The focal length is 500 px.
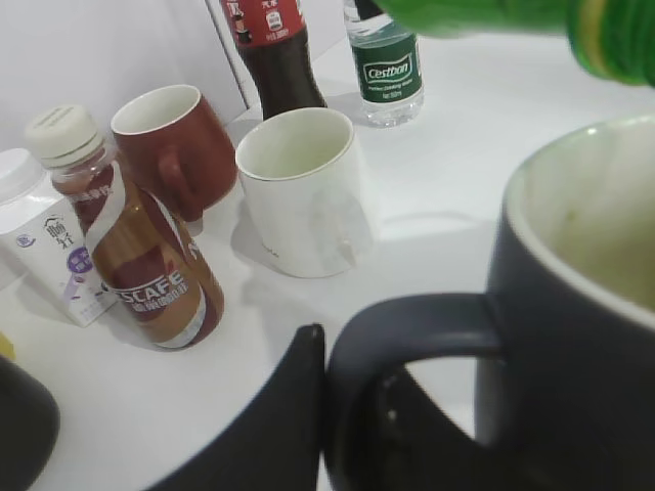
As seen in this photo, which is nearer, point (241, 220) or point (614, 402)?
point (614, 402)

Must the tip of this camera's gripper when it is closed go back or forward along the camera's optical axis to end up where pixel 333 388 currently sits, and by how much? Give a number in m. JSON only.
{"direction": "back", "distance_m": 0.030}

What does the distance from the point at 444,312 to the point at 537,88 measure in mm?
439

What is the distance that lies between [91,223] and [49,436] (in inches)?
5.12

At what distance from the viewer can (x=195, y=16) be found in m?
0.500

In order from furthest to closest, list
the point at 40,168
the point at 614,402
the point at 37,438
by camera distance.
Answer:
the point at 40,168, the point at 37,438, the point at 614,402

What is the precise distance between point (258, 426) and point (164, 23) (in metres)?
0.479

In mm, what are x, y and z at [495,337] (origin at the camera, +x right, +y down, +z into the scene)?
(27, 18, 82)

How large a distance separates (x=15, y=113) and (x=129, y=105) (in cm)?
8.5

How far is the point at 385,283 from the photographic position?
13.08 inches

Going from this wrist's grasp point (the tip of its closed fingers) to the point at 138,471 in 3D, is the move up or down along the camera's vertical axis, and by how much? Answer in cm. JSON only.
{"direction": "down", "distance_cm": 9.6}

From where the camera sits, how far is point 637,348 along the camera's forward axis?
6.4 centimetres

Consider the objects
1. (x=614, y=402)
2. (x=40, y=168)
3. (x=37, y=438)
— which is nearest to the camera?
(x=614, y=402)

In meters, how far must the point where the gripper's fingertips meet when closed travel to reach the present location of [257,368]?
0.197

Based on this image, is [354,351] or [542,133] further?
[542,133]

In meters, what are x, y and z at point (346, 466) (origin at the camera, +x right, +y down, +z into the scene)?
(0.003, 0.042, 0.090)

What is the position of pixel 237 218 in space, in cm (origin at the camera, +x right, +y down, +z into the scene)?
(-7.5, -0.9, 42.3)

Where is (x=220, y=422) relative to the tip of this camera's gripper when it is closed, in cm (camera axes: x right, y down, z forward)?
(-6.3, 7.4, 16.4)

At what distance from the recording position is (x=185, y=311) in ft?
1.020

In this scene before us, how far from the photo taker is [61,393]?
0.327m

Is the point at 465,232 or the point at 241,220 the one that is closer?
the point at 465,232

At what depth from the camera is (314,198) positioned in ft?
1.005

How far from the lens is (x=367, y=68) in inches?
17.25

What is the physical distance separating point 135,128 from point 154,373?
0.722 feet

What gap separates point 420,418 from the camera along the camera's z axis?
7.9cm

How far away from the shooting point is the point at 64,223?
0.333 metres

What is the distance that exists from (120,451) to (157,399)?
0.033 meters
